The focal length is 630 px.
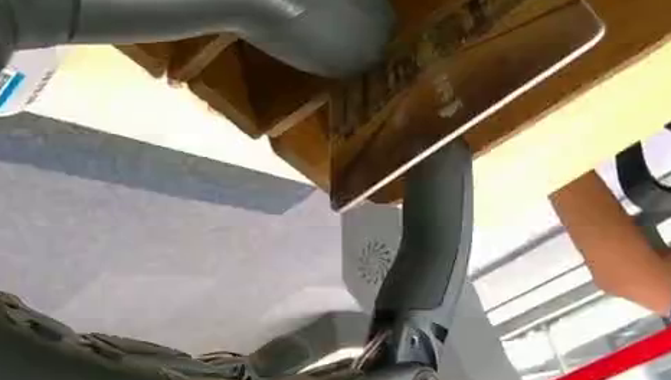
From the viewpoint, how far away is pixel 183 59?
0.135 metres

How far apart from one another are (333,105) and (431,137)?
0.112ft

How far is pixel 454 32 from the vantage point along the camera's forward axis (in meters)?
0.117

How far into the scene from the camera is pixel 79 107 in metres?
0.308

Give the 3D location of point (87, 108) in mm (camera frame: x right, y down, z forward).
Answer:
(-121, -40, 312)

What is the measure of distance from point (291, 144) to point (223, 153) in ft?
0.779

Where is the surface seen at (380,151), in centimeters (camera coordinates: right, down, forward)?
(0.8, -0.7, 11.2)

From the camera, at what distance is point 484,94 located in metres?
0.101

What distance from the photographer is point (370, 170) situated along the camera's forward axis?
11.1 cm

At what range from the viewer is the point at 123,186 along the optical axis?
2.114 meters

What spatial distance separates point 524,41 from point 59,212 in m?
2.263

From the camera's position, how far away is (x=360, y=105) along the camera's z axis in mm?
125

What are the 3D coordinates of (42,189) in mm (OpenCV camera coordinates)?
(-923, -3, 2030)

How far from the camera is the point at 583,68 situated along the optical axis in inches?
5.09

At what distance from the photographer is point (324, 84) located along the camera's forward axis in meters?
0.139

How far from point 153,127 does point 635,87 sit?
0.323 meters
